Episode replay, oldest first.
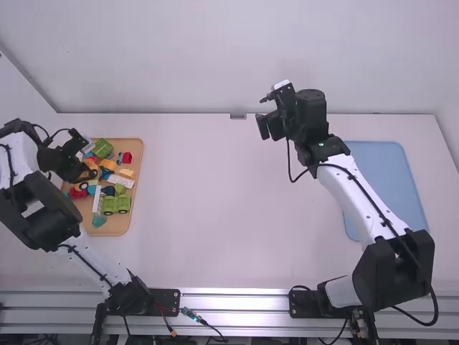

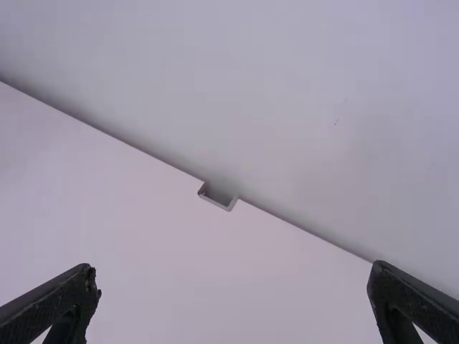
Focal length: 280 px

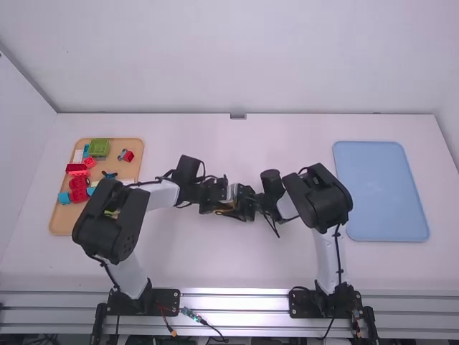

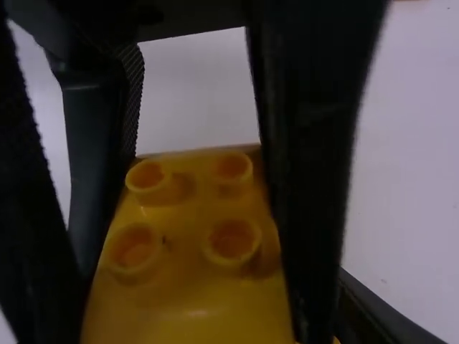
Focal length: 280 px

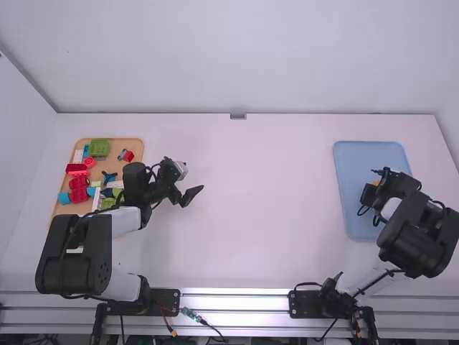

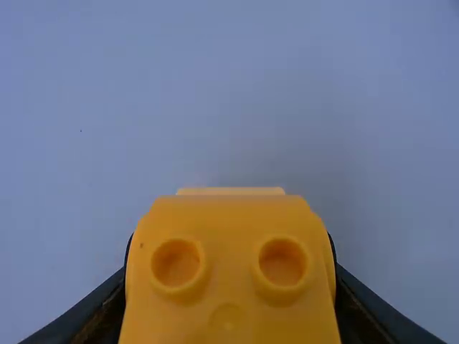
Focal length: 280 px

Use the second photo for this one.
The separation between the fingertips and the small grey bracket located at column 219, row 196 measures 413mm.
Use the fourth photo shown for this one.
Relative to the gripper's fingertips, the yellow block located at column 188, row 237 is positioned 9mm to the left, 35mm up and 23mm back.
